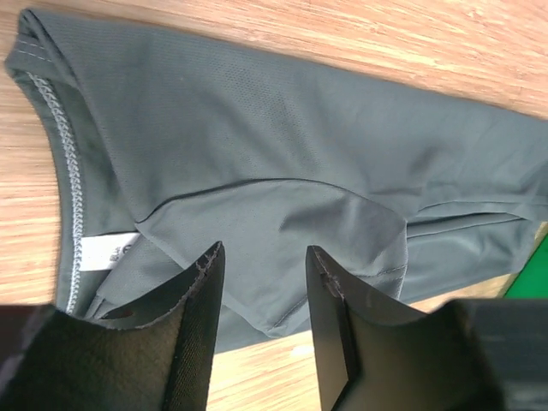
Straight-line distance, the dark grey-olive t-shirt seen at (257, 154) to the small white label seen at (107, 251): 4 inches.
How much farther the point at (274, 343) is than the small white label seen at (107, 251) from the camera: 5 inches.
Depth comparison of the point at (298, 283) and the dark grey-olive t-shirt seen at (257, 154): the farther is the point at (298, 283).
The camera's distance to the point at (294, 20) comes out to 7 inches.
